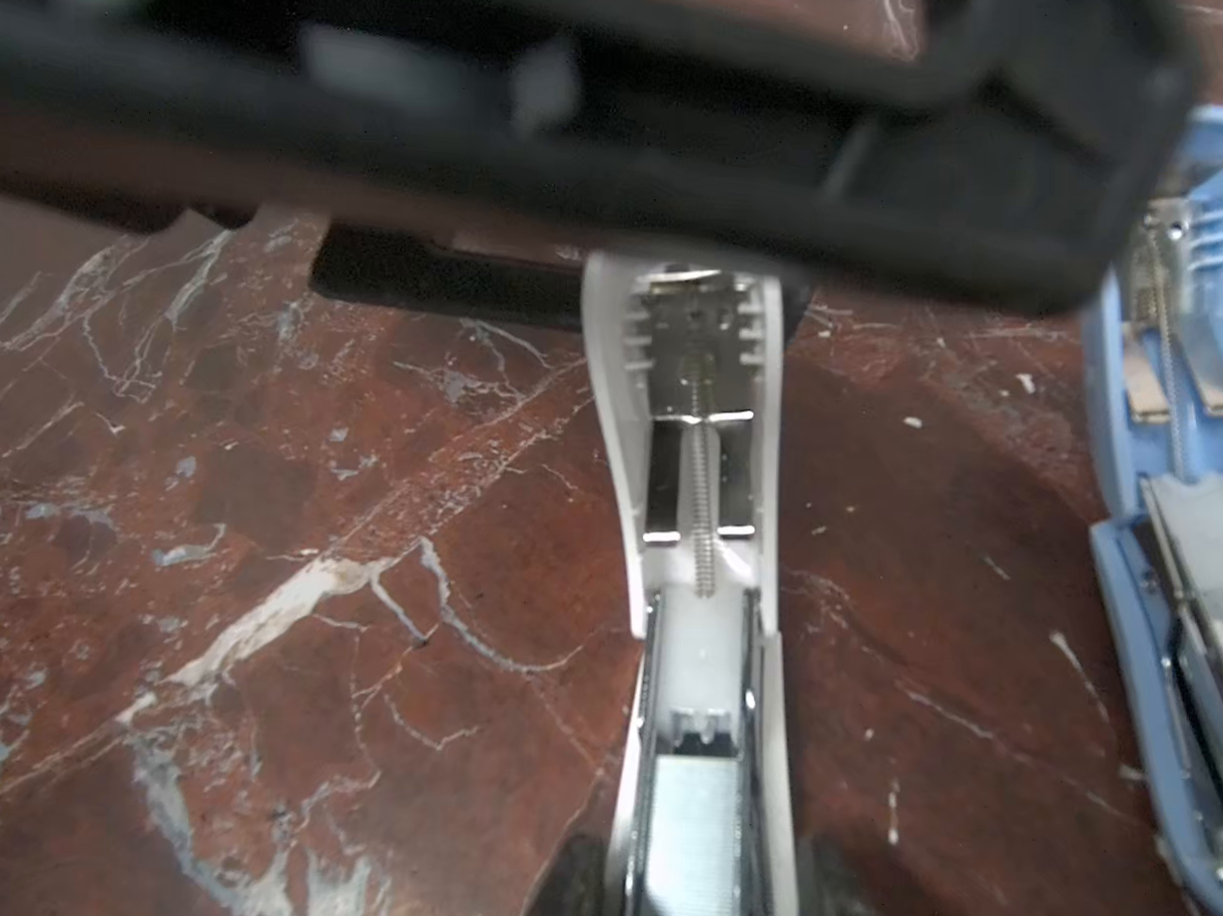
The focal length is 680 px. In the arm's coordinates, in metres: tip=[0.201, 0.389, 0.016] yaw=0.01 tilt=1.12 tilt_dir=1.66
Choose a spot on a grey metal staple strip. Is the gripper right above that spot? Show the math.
Grey metal staple strip: pixel (686, 833)
Where the gripper would land: (683, 868)
Offset right in the image ≈ 0.002 m
Offset up in the image ≈ 0.003 m
Image right, in the arm's axes = (cos(yaw), sin(yaw)) = (cos(0.01), sin(0.01)) = (1.000, 0.010)
Image up, in the arm's axes = (-sin(yaw), cos(yaw)) = (-0.010, 1.000)
Move = offset right × image right + offset up × image up = 0.002 × (1.000, 0.010) + 0.003 × (-0.010, 1.000) = (0.002, 0.003) m
New position = tip + move = (0.201, 0.389) + (0.002, 0.003) = (0.203, 0.392) m
Distance to move = √(0.002² + 0.003²) = 0.004 m
Lined up (within 0.02 m)? 0.004 < 0.02, so yes
